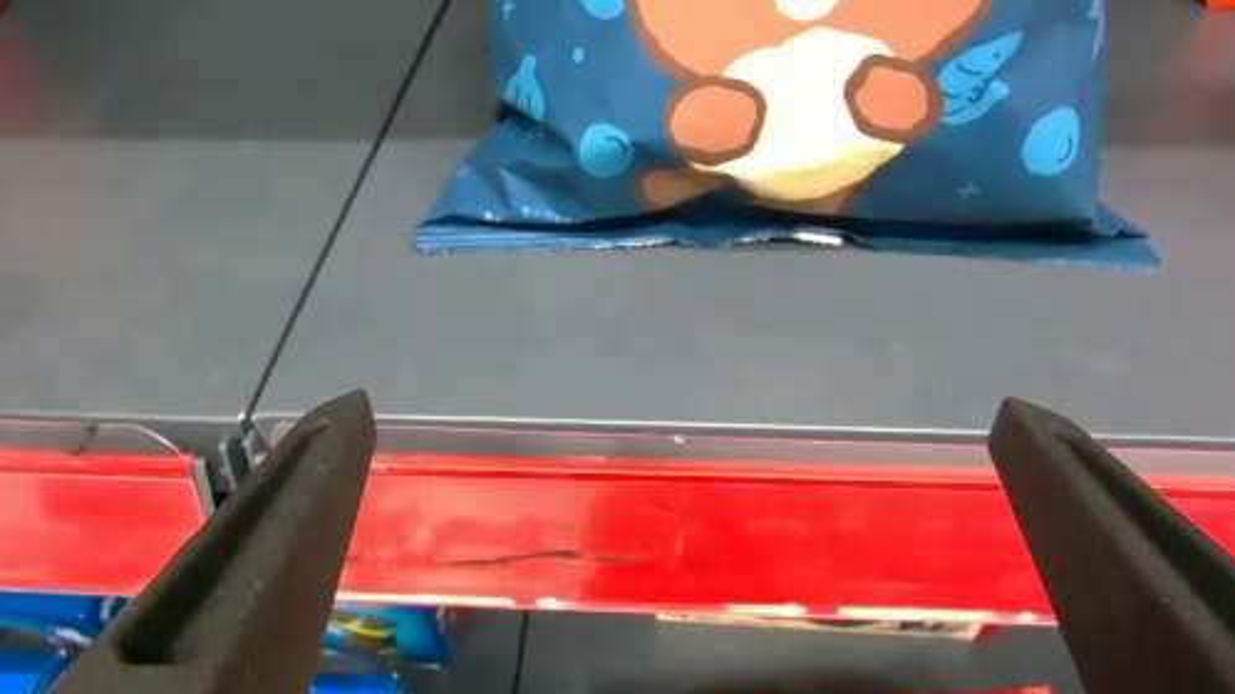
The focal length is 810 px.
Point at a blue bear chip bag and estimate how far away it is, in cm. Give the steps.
Location: (720, 122)
Endpoints: (492, 132), (1099, 132)
Apparent span = 1099 - 492 = 607 px
True span ≈ 17.0 cm
Depth = focal length × true span / apparent span = 810 × 17.0 / 607 = 22.7 cm
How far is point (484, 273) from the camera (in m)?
0.240
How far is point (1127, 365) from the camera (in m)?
0.211
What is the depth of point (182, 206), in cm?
26.7
